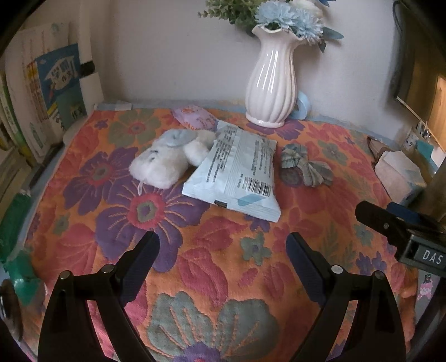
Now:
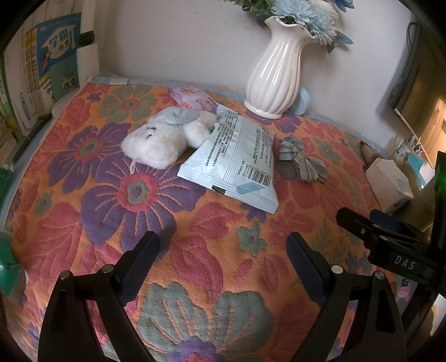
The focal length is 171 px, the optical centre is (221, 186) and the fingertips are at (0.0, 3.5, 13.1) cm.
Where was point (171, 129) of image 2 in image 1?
[171, 151]
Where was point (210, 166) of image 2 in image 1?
[211, 182]
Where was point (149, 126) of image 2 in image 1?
[152, 149]
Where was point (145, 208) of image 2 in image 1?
[154, 225]
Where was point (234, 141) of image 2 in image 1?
[231, 156]
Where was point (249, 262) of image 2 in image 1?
[253, 271]
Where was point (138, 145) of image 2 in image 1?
[143, 168]
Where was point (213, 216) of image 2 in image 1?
[217, 229]
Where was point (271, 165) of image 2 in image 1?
[270, 175]
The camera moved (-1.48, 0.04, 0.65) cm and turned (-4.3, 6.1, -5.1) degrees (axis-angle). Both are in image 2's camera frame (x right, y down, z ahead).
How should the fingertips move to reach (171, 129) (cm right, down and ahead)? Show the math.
Match in image 1: (171, 151)
Lens distortion: too large to triangulate
Estimated depth ≈ 13.2 cm
Right of the camera ≈ -4.1 cm
Down from the camera ≈ -4.7 cm
Offset = (right, down, depth) - fingertips = (-4.1, -4.7, 13.2) - (0.0, 3.5, 13.1) = (-4.1, -8.2, 0.1) cm
Between the fingers? no
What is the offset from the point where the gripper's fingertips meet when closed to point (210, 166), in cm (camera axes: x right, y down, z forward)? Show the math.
Match in image 1: (211, 182)
Lens distortion: small
Corrected for the turn = (211, 182) rotated by (4.3, -6.1, 5.1) degrees = (193, 167)
Shift in x = 193 - 210 = -17 px
Pixels from centre = 193 - 221 = -28 px
Depth = (focal length * move right - pixels from centre * move ahead) / shift = (171 * (-1.48) - (-28) * 0.65) / (-17) = (-253.08 - (-18.2)) / (-17) = -234.88 / (-17) = 13.8 cm
Right of the camera = (x - centre x) * depth / focal length = (210 - 221) * 13.8 / 171 = -0.9 cm
Down from the camera = (y - centre y) * depth / focal length = (166 - 186) * 13.8 / 171 = -1.6 cm
Offset = (right, down, depth) - fingertips = (-0.9, -1.6, 13.8) - (0.0, 3.5, 13.1) = (-0.9, -5.1, 0.7) cm
Between the fingers? no
